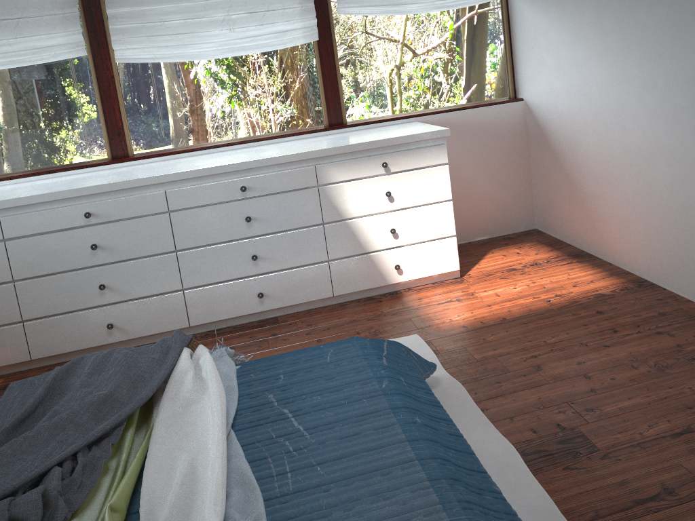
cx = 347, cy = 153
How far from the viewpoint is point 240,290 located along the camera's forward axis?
10.3 feet

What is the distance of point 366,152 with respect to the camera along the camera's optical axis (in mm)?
3228

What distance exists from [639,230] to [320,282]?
1701mm

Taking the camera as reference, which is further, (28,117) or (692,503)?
(28,117)

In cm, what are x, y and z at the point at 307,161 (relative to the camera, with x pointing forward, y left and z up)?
(317, 21, -4)

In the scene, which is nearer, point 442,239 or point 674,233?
point 674,233

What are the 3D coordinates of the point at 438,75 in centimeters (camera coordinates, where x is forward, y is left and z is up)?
(400, -61, 52)

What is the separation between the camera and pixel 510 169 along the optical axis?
406cm

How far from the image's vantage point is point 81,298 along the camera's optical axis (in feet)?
9.78

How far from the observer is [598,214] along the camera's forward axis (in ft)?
11.2

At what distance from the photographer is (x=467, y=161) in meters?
3.98

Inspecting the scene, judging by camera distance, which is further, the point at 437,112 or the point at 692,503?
the point at 437,112

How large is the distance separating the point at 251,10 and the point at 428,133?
1.32 m

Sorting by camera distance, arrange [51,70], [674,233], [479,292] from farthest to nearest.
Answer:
[51,70] → [479,292] → [674,233]

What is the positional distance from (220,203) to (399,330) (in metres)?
1.12

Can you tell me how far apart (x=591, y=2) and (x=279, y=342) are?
7.89 ft

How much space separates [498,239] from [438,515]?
2858mm

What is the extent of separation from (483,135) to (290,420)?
8.69 ft

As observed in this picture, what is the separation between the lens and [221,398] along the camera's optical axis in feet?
5.63

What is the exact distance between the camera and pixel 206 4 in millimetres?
3548

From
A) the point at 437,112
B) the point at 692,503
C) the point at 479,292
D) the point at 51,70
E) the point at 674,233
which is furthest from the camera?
the point at 437,112

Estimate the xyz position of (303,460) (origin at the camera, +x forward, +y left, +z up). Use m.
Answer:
(1.56, 0.12, -0.81)

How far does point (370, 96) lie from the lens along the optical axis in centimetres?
392
